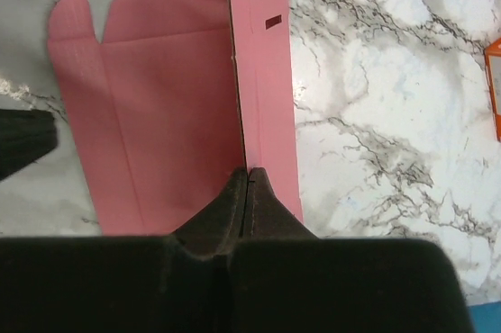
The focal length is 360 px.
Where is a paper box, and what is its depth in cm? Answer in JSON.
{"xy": [177, 103], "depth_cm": 20.3}
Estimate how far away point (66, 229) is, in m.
0.200
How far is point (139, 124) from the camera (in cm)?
19.9
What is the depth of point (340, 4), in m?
0.226
